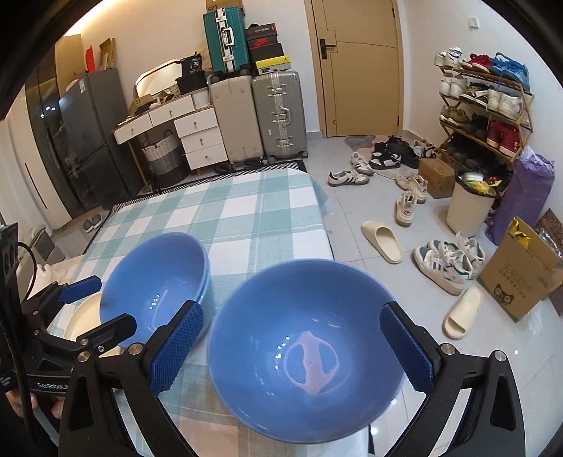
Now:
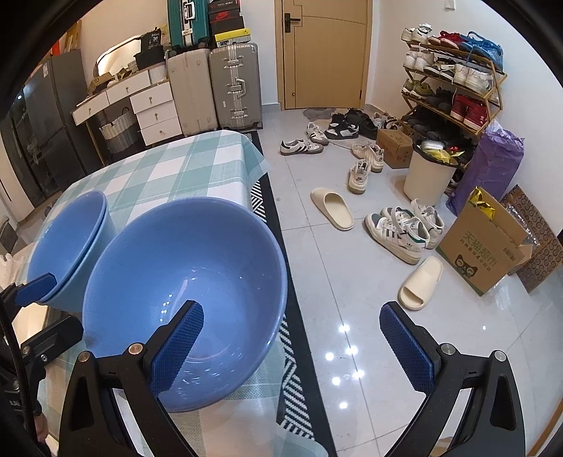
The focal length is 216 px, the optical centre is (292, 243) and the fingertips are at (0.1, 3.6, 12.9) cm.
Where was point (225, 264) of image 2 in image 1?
[334, 314]
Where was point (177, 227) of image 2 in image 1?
[294, 284]
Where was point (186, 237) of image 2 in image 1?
[302, 292]
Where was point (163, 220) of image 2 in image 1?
[281, 278]
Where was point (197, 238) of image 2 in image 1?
[312, 294]
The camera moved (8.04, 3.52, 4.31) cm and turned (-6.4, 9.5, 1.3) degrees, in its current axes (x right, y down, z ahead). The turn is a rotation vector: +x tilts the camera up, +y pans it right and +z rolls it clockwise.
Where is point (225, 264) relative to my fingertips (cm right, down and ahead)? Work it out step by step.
In image 1: (334, 314)
Lens distortion: too large to triangulate
Estimated depth: about 20.4 cm
Right of the camera: about -6.6 cm
Down from the camera: about 2.1 cm
Offset = (right, down, depth) - fingertips = (-6.6, 2.1, 20.4) - (0.1, 3.6, 12.9) = (-6.7, -1.5, 7.5) cm
If I closed now, would that point be between the fingertips? no
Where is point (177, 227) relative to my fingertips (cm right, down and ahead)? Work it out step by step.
In image 1: (294, 284)
Lens distortion: too large to triangulate
Estimated depth: about 19.6 cm
Right of the camera: about -11.7 cm
Down from the camera: about -1.6 cm
Offset = (right, down, depth) - fingertips = (-11.7, -1.6, 19.6) - (0.1, 3.6, 12.9) = (-11.8, -5.2, 6.7) cm
If I closed now, would that point be between the fingertips? no
